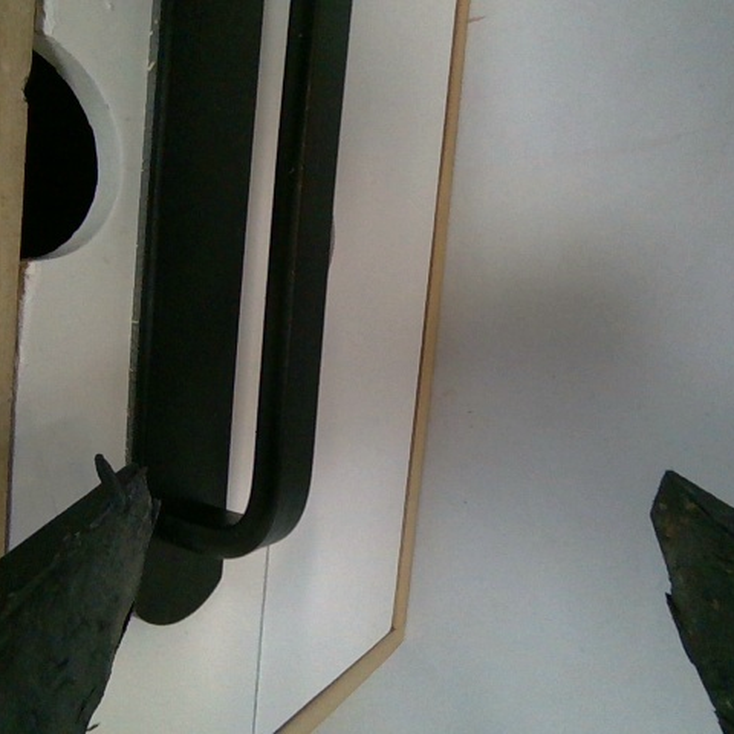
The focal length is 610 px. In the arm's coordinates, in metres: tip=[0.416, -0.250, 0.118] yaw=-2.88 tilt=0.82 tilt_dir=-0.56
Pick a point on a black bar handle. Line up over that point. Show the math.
Black bar handle: pixel (292, 260)
Where the gripper would land: (613, 440)
Error right in the image ~ -0.026 m
Error up in the image ~ 0.042 m
Image right, in the arm's axes = (cos(yaw), sin(yaw)) = (cos(-2.88), sin(-2.88)) = (-0.966, -0.259)
Image up, in the arm's axes = (-sin(yaw), cos(yaw)) = (0.259, -0.966)
Move = error right * image right + error up * image up = -0.026 * (-0.966, -0.259) + 0.042 * (0.259, -0.966) = (0.036, -0.034) m
Target = tip + move = (0.416, -0.250) + (0.036, -0.034) = (0.452, -0.284) m
Distance to move = sqrt(0.036**2 + (-0.034)**2) = 0.050 m
Already lined up (within 0.02 m)? 0.050 >= 0.02, so no
